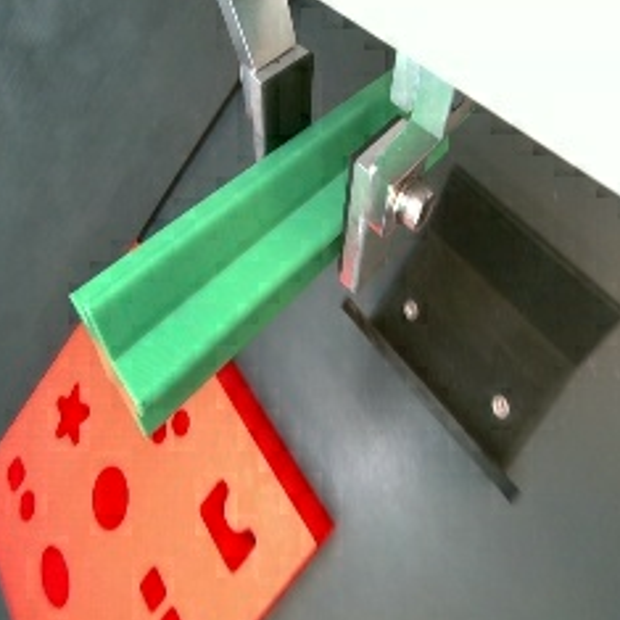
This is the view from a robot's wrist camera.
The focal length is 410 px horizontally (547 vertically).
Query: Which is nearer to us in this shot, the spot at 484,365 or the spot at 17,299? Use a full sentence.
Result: From the camera's viewpoint, the closer of the spot at 484,365 and the spot at 17,299 is the spot at 484,365.
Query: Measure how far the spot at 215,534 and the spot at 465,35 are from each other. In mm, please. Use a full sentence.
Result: The distance from the spot at 215,534 to the spot at 465,35 is 282 mm.
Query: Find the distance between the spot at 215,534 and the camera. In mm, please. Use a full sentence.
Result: The distance between the lens and the spot at 215,534 is 287 mm.
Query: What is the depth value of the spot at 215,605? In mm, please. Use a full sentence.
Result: The depth of the spot at 215,605 is 274 mm.
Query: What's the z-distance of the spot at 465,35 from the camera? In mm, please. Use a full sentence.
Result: The spot at 465,35 is at a depth of 68 mm.
